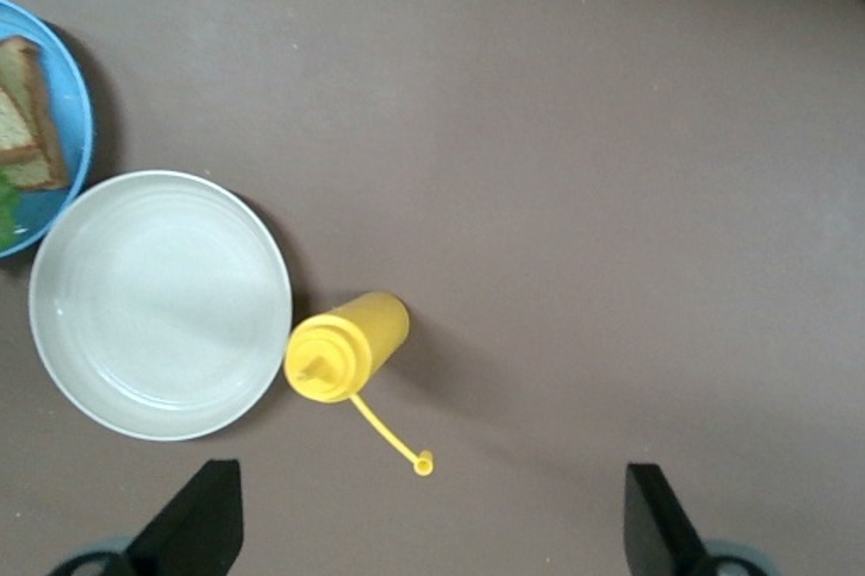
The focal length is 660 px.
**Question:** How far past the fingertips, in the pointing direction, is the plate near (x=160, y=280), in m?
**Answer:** About 0.331 metres

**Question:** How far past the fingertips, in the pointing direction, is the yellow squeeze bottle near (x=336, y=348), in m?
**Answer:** About 0.179 metres

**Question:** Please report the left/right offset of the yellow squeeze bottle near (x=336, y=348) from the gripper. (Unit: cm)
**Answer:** Left 6.4 centimetres

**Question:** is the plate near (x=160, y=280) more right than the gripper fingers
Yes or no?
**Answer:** No

